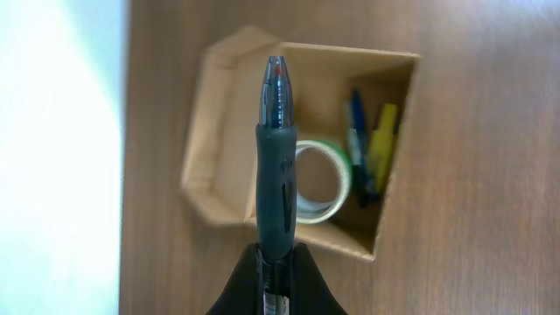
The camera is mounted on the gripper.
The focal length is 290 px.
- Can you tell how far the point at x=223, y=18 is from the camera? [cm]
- 42.0 cm.
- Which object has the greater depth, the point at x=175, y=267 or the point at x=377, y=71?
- The point at x=175, y=267.
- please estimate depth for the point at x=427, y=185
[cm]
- 33.7 cm.
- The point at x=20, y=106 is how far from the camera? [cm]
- 35.2 cm.
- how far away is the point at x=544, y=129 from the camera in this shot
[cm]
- 30.0 cm.
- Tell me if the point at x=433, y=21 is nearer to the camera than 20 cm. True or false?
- False.
